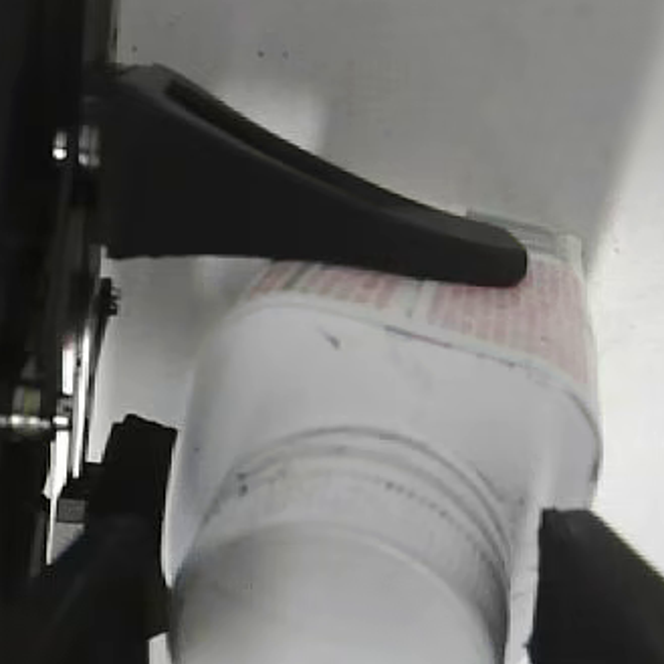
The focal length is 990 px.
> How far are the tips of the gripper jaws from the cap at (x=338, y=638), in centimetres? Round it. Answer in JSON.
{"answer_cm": 2}
